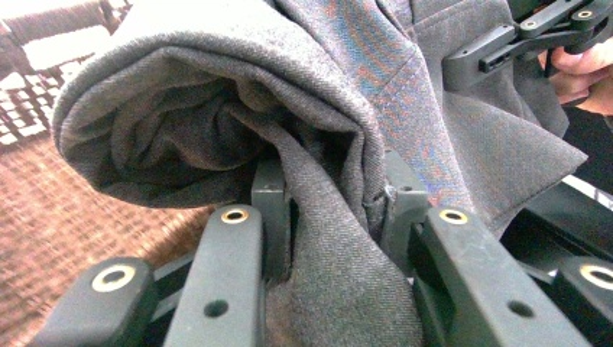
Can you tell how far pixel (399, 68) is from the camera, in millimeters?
108 mm
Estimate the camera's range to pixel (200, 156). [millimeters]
98 mm
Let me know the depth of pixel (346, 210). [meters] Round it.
0.08 m
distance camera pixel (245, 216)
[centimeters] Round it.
7 cm
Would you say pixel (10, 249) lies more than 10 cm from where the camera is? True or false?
true
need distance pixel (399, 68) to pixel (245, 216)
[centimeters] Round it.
7 cm
